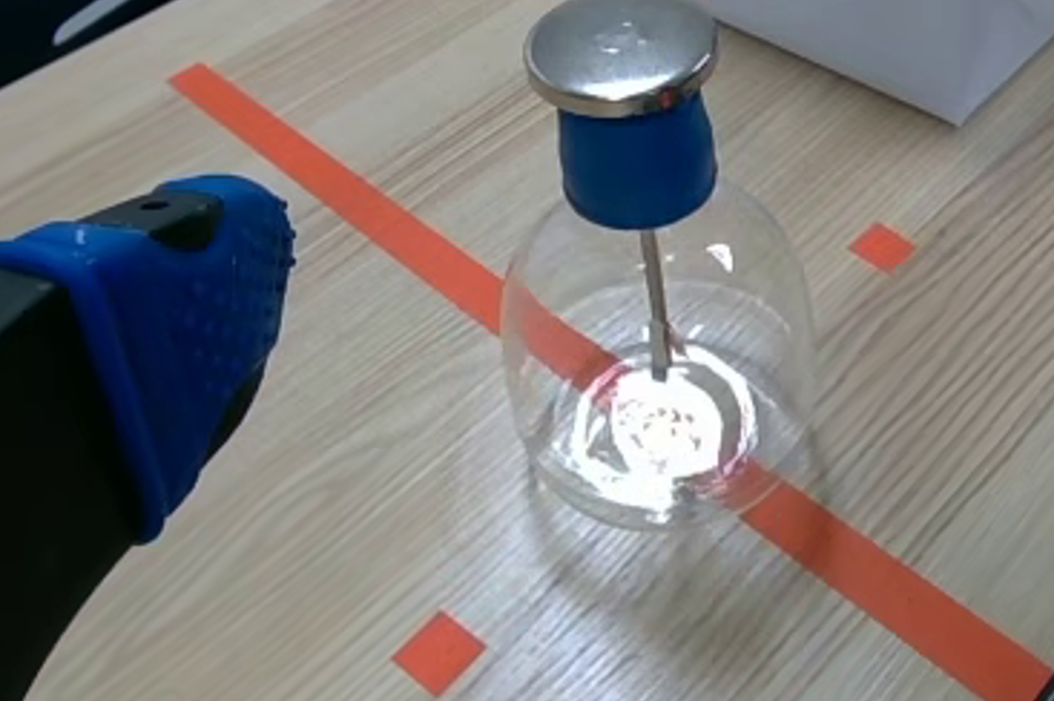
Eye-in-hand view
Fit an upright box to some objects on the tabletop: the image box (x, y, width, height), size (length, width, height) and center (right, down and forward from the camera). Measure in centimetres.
- clear glass jar: [503, 178, 310, 351], [8.5, 5.2, 10.1], [3.9, 1.1, 32.6] cm

